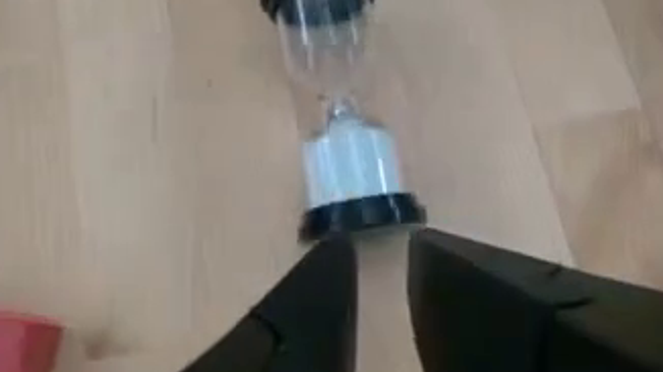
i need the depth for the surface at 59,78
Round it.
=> Roughly 28 centimeters.
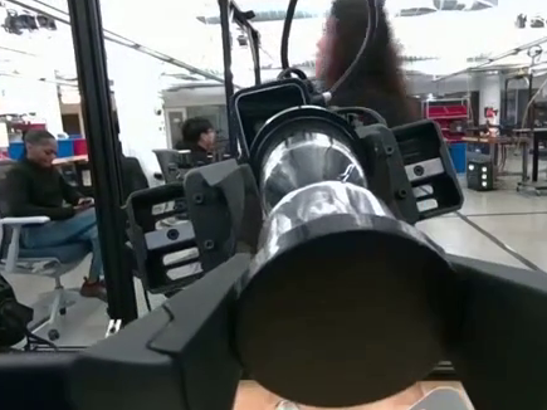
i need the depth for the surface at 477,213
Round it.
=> Roughly 456 centimeters.
